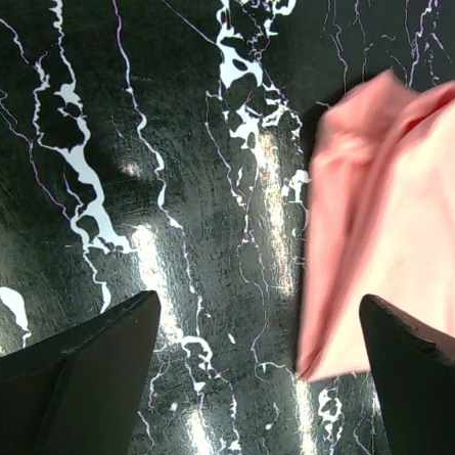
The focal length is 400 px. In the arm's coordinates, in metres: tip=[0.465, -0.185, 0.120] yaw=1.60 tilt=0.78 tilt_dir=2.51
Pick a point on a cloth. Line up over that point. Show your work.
Cloth: at (418, 225)
Going straight down, the gripper lands at: (168, 240)
Offset right in the image ~ 0.173 m
Offset up in the image ~ -0.001 m
Image right, in the arm's axes = (cos(yaw), sin(yaw)) = (cos(1.60), sin(1.60)) = (-0.029, 1.000)
Image up, in the arm's axes = (-sin(yaw), cos(yaw)) = (-1.000, -0.029)
Move = offset right * image right + offset up * image up = 0.173 * (-0.029, 1.000) + (-0.001) * (-1.000, -0.029) = (-0.004, 0.173) m
New position = tip + move = (0.465, -0.185) + (-0.004, 0.173) = (0.461, -0.012) m
Length of the move = sqrt((-0.004)**2 + 0.173**2) = 0.173 m
Lined up to begin with (within 0.02 m)? 0.173 >= 0.02, so no
